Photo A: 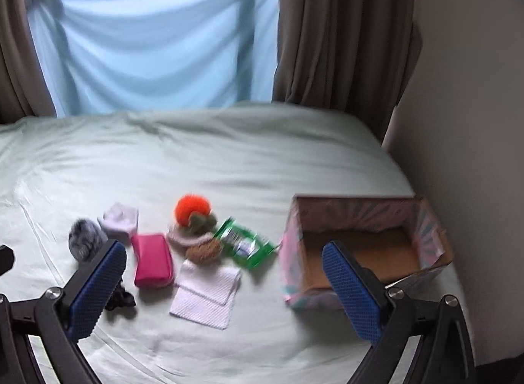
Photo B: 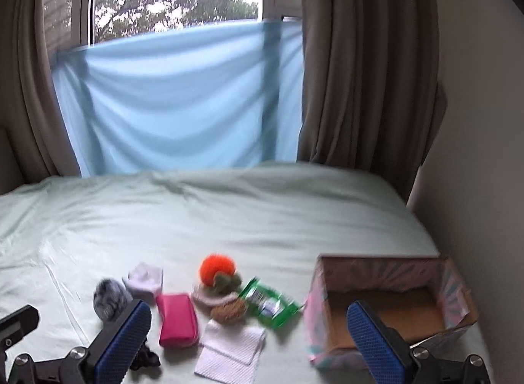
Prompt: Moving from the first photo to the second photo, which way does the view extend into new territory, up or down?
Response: up

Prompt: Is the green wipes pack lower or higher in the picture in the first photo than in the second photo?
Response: higher

